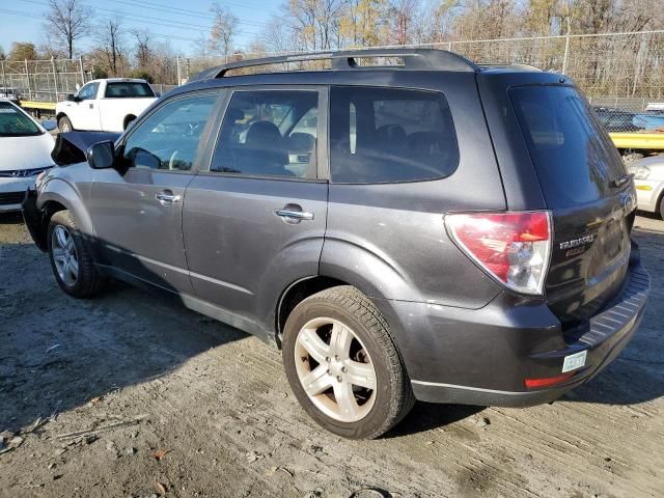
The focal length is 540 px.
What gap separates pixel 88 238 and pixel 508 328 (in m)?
3.54

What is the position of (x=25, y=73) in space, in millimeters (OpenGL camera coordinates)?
(-17586, 10088, -31219)

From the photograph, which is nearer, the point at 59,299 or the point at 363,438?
the point at 363,438

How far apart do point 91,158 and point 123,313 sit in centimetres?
132

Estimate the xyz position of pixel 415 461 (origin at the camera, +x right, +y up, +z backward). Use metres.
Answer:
(0.42, -1.07, -2.74)

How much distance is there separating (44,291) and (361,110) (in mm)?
3725

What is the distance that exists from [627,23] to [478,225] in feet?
67.3

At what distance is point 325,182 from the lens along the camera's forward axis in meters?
2.83

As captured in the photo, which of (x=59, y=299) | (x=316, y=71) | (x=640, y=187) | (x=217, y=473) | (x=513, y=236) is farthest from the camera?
(x=640, y=187)

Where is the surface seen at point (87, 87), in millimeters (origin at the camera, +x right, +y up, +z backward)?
(-7632, 5039, -17000)

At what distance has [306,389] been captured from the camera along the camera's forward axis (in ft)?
9.88

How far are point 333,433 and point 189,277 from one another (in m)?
1.43

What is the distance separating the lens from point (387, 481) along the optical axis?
2594 millimetres

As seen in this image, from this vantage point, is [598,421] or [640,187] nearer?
[598,421]

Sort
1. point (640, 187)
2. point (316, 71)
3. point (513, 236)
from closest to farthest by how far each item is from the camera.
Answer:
point (513, 236) < point (316, 71) < point (640, 187)

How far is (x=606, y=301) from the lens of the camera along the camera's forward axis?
2.75 meters

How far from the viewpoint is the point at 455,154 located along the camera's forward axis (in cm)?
241

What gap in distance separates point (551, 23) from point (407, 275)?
24651mm

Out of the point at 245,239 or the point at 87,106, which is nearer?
the point at 245,239

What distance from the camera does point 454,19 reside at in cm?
2620

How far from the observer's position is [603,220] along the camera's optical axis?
259 cm

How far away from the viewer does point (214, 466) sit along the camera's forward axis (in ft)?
8.87

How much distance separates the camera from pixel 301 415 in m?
3.14
